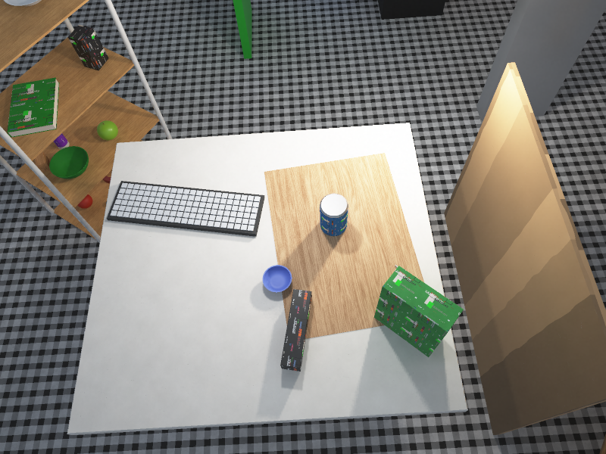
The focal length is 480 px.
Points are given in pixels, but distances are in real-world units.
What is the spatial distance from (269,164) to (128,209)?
42.6 centimetres

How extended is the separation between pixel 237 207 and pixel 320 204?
25.8 cm

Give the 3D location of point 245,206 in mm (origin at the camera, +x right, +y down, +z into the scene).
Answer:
(-164, -59, 1364)

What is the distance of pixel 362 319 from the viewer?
3.956 ft

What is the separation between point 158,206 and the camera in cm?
137.6

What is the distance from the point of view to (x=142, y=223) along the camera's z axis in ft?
4.47

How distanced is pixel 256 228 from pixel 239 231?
4.6 cm

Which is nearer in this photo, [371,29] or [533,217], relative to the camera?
[533,217]

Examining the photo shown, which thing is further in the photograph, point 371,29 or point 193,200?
point 371,29

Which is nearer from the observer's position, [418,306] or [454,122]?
[418,306]

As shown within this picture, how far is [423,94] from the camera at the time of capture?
7.751ft

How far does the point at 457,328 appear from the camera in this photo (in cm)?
180.1

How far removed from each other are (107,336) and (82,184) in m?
0.83

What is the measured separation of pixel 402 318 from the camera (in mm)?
1082

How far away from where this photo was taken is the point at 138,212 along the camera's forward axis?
1368mm

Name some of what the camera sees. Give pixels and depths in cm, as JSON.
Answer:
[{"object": "keyboard", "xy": [187, 208], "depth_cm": 136.7}, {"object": "bowl", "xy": [276, 278], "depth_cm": 126.5}, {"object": "box", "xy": [296, 330], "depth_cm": 116.1}, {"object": "can", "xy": [333, 214], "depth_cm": 122.8}]

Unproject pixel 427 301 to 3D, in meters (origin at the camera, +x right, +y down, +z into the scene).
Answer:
(0.259, 0.155, 1.003)

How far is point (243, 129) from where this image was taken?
2308mm
